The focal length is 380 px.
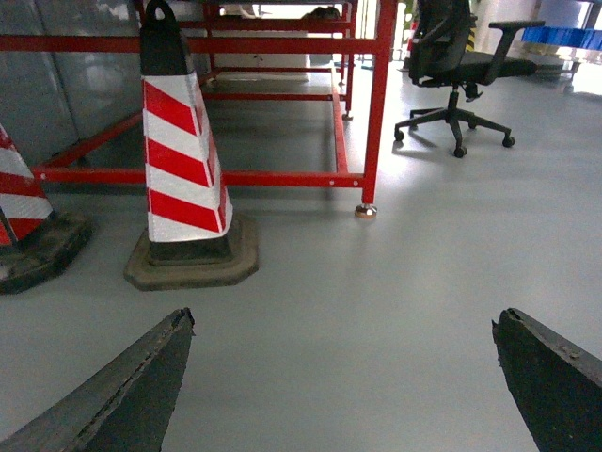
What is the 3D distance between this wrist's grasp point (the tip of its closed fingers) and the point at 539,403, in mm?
48

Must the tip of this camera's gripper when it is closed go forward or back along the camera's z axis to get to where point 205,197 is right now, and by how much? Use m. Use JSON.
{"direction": "forward", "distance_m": 0.886}

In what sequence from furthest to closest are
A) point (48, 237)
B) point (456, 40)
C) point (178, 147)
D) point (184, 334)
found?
point (456, 40)
point (48, 237)
point (178, 147)
point (184, 334)

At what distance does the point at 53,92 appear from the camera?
5.236 feet

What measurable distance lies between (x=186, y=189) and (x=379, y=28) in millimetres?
686

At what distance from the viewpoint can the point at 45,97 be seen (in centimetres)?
155.5

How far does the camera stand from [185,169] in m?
0.951

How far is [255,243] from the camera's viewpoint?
1150 millimetres

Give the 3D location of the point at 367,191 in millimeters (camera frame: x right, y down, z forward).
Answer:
(208, -150, 1321)

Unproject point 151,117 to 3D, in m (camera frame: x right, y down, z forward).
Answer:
(-0.372, -0.279, 0.890)

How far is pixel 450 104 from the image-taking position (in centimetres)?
207.1

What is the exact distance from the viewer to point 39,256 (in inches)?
40.19

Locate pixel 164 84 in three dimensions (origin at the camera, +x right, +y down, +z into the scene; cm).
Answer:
(-33.4, -34.9, 86.7)

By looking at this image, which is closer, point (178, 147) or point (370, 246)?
point (178, 147)

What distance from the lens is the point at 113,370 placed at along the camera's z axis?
0.077m

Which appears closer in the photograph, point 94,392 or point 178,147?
point 94,392

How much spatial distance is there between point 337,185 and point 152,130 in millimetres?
629

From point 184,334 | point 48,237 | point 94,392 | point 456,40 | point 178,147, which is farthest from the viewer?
point 456,40

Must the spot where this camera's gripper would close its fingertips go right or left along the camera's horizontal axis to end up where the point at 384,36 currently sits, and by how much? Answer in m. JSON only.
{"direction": "right", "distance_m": 0.203}

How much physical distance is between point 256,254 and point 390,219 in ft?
1.695

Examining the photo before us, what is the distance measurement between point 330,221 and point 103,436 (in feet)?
4.148

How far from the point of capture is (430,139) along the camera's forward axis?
216.1 cm

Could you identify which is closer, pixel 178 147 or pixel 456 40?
pixel 178 147

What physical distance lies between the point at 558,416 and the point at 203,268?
1019 mm

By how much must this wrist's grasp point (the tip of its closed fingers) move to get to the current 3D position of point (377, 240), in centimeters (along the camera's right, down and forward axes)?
(21.6, -0.3, 111.7)

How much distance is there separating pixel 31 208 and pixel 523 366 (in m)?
1.286

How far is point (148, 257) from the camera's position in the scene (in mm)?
1065
